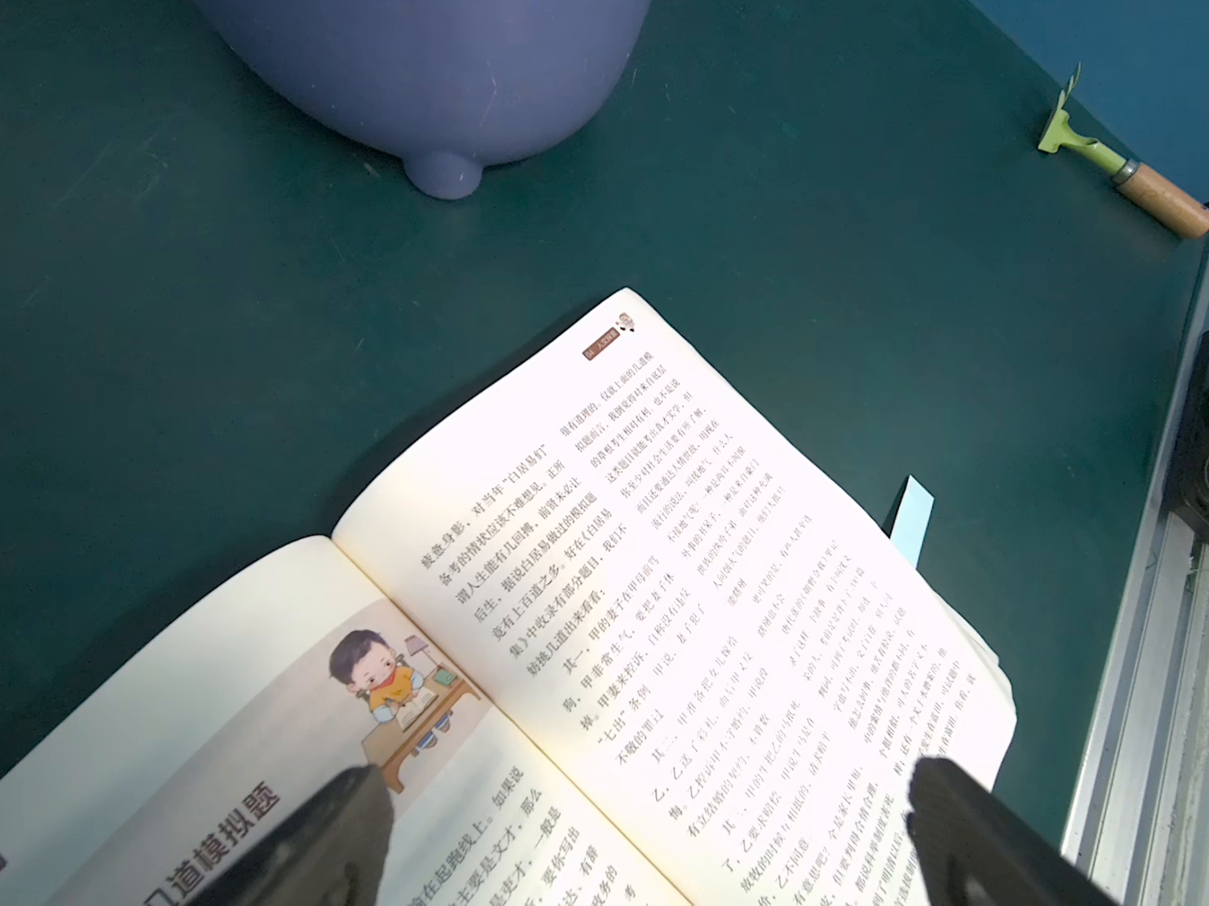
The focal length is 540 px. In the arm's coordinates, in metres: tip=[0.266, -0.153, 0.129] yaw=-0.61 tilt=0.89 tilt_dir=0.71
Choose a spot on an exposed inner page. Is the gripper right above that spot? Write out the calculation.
Exposed inner page: pixel (684, 612)
Going straight down, the gripper lands at: (566, 711)
Gap right in the picture ≈ 0.045 m
Gap up in the picture ≈ 0.032 m
Picture right, in the arm's axes = (cos(yaw), sin(yaw)) = (cos(-0.61), sin(-0.61)) = (0.820, -0.573)
Picture up, in the arm's axes = (-sin(yaw), cos(yaw)) = (0.573, 0.820)
Move = gap right × picture right + gap up × picture up = 0.045 × (0.820, -0.573) + 0.032 × (0.573, 0.820) = (0.055, 0.000) m
New position = tip + move = (0.266, -0.153) + (0.055, 0.000) = (0.321, -0.153) m
Distance to move = √(0.055² + 0.000²) = 0.055 m
Lined up (within 0.02 m)? 0.055 ≥ 0.02, so no
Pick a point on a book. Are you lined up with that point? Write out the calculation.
Book: pixel (641, 673)
Going straight down, the gripper lands at: (566, 711)
Gap right in the picture ≈ 0.026 m
Gap up in the picture ≈ 0.011 m
Picture right, in the arm's axes = (cos(yaw), sin(yaw)) = (cos(-0.61), sin(-0.61)) = (0.820, -0.573)
Picture up, in the arm's axes = (-sin(yaw), cos(yaw)) = (0.573, 0.820)
Move = gap right × picture right + gap up × picture up = 0.026 × (0.820, -0.573) + 0.011 × (0.573, 0.820) = (0.028, -0.006) m
New position = tip + move = (0.266, -0.153) + (0.028, -0.006) = (0.294, -0.159) m
Distance to move = √(0.028² + (-0.006)²) = 0.029 m
Lined up (within 0.02 m)? 0.029 ≥ 0.02, so no
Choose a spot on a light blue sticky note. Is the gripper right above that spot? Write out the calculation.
Light blue sticky note: pixel (914, 508)
Going straight down, the gripper lands at: (566, 711)
Gap right in the picture ≈ 0.174 m
Gap up in the picture ≈ 0.083 m
Picture right, in the arm's axes = (cos(yaw), sin(yaw)) = (cos(-0.61), sin(-0.61)) = (0.820, -0.573)
Picture up, in the arm's axes = (-sin(yaw), cos(yaw)) = (0.573, 0.820)
Move = gap right × picture right + gap up × picture up = 0.174 × (0.820, -0.573) + 0.083 × (0.573, 0.820) = (0.190, -0.032) m
New position = tip + move = (0.266, -0.153) + (0.190, -0.032) = (0.456, -0.185) m
Distance to move = √(0.190² + (-0.032)²) = 0.193 m
Lined up (within 0.02 m)? 0.193 ≥ 0.02, so no
